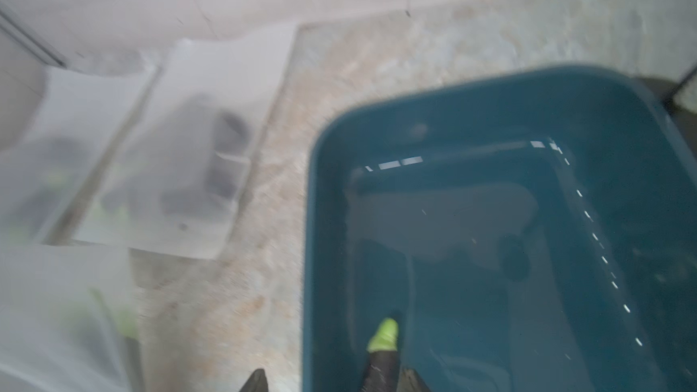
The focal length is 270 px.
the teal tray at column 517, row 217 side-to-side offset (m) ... 0.164 to the right
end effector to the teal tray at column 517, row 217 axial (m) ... 0.160
